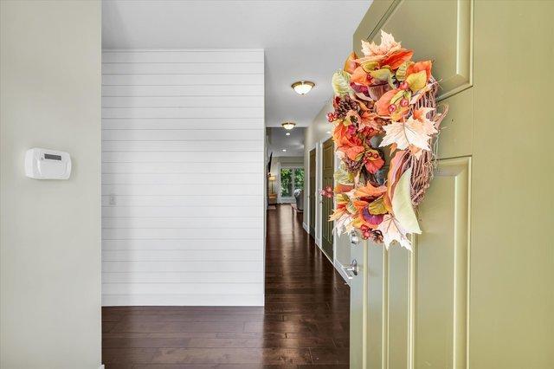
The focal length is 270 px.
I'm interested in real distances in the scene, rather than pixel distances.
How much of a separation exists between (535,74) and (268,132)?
7.18 metres

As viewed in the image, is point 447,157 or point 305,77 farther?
point 305,77

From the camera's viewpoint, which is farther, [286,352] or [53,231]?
[286,352]

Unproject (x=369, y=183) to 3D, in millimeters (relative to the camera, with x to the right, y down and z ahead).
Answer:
(275, -4, 811)

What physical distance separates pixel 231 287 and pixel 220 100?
193cm

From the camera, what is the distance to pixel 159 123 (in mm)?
2807

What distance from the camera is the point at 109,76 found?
2.77 metres

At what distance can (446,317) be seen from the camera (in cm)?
67

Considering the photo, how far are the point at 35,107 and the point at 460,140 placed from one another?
152cm

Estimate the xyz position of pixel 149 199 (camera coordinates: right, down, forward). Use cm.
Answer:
(-132, 16, 282)

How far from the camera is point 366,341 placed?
1.18 m

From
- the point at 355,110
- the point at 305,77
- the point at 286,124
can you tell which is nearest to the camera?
the point at 355,110

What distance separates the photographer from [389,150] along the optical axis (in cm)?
96

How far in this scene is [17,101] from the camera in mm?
1045

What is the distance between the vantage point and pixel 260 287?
2.82 m

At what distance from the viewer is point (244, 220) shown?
2.84m

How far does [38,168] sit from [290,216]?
9.08m

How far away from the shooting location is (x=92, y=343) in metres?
1.47

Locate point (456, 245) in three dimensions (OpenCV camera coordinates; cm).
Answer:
(43, 14, 64)

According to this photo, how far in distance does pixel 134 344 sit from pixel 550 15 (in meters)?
2.80

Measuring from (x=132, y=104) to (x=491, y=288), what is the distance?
10.2 feet

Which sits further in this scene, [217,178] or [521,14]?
[217,178]

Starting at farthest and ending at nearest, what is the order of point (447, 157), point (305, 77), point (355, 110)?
point (305, 77) > point (355, 110) > point (447, 157)
